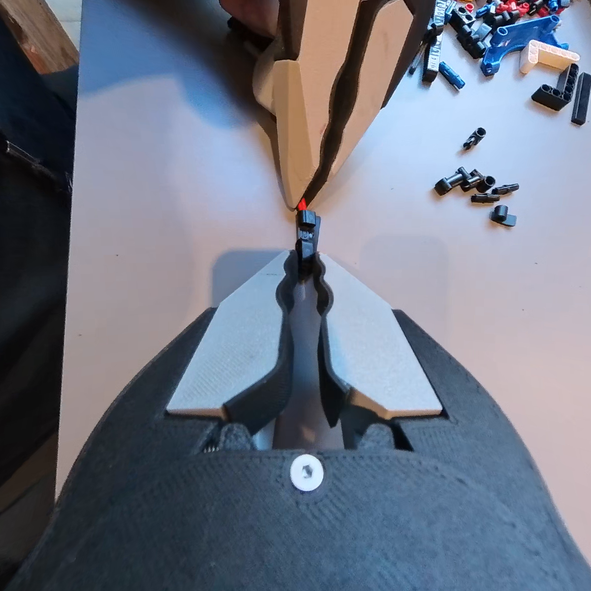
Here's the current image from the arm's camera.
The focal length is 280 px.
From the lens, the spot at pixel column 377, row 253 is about 6 in away.
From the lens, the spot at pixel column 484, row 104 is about 7 in away.
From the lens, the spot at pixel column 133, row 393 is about 3 in away.
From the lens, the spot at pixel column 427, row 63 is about 7 in away.
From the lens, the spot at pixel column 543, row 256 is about 6 in away.
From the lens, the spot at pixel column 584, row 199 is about 7 in away.
